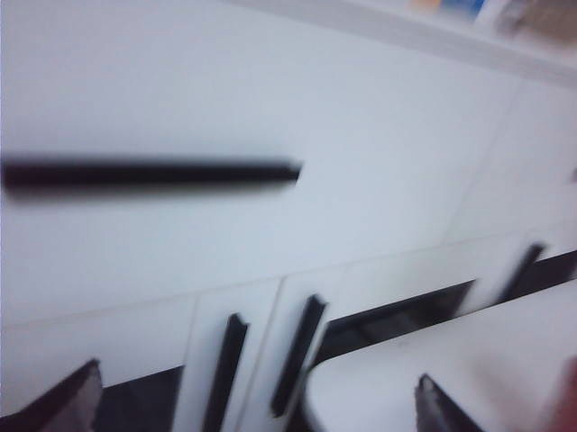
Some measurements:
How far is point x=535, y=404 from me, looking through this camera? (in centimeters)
~41.9 cm
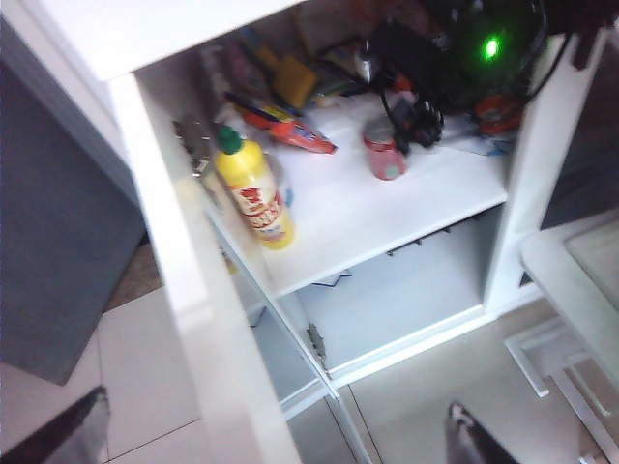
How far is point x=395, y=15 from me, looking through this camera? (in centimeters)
~81.1 cm
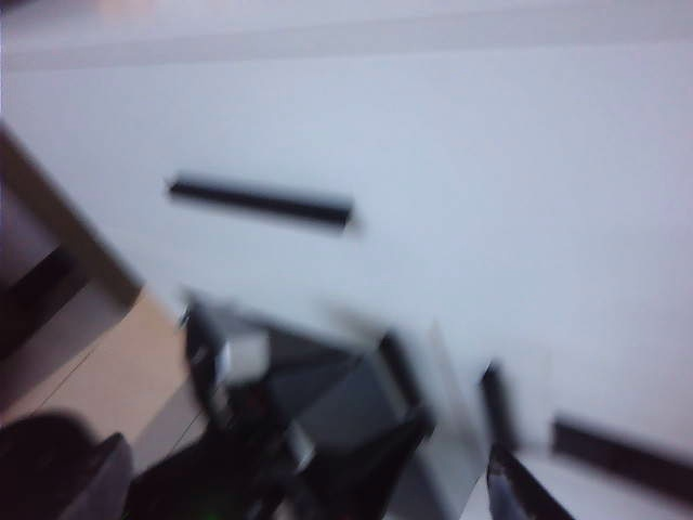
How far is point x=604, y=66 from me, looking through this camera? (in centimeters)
~15.5 cm
